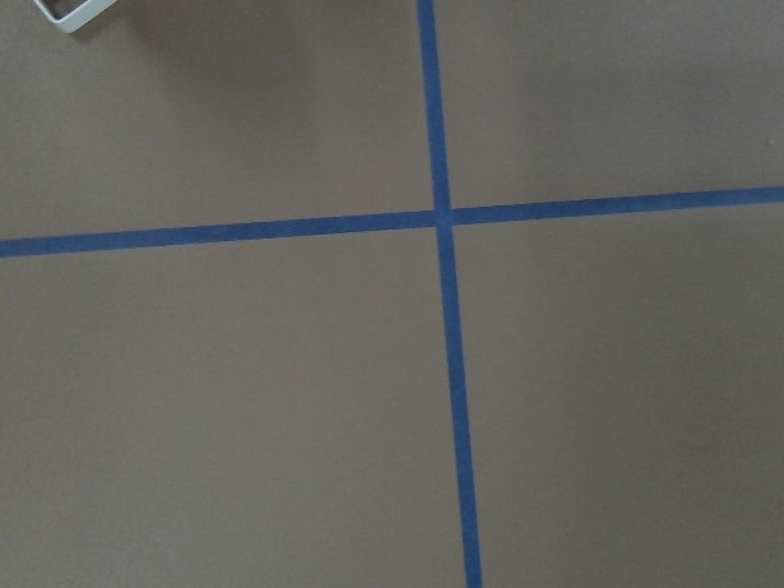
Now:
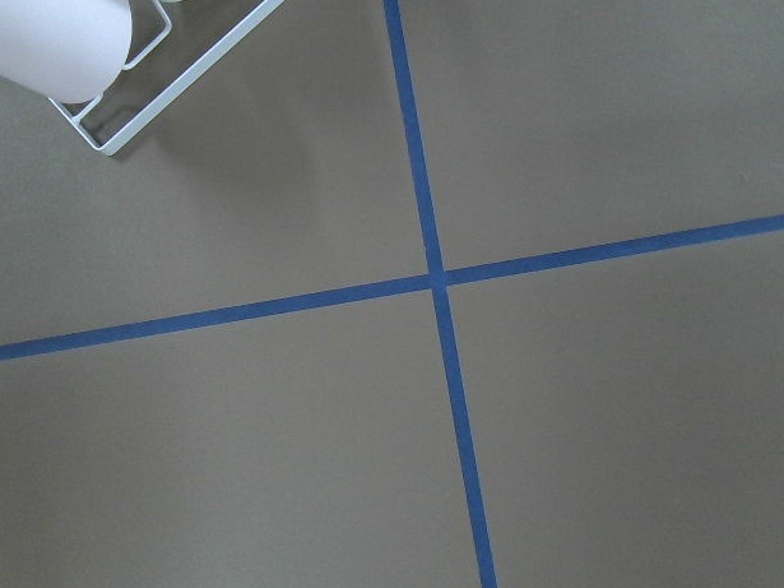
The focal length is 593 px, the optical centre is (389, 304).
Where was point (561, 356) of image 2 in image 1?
[566, 312]
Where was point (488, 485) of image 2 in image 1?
[477, 443]
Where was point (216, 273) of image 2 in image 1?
[191, 186]
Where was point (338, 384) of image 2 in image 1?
[324, 324]
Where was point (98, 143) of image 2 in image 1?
[56, 16]
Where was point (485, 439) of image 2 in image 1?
[478, 394]
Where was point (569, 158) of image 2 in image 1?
[596, 99]
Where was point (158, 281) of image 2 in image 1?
[122, 188]
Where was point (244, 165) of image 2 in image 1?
[233, 62]
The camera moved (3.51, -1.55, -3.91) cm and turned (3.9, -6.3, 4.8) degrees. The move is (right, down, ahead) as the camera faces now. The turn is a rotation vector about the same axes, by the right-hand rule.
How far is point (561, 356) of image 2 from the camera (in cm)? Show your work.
Same point in image 1: (566, 312)
Lens distortion: small
Corrected for the turn = (566, 312) rotated by (-3.9, 6.3, -4.8) degrees = (642, 335)
Disparity in x = 642 - 561 = 81 px
Pixels from centre = 642 - 389 = 253 px
Depth = (focal length * move right - pixels from centre * move ahead) / disparity = (593 * 3.51 - 253 * (-3.91)) / 81 = (2081.43 - (-989.23)) / 81 = 3070.66 / 81 = 37.9 cm
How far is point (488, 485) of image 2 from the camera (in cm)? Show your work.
Same point in image 1: (477, 443)
Lens distortion: small
Corrected for the turn = (477, 443) rotated by (-3.9, 6.3, -4.8) degrees = (561, 479)
Disparity in x = 561 - 488 = 73 px
Pixels from centre = 561 - 389 = 172 px
Depth = (focal length * move right - pixels from centre * move ahead) / disparity = (593 * 3.51 - 172 * (-3.91)) / 73 = (2081.43 - (-672.52)) / 73 = 2753.95 / 73 = 37.7 cm
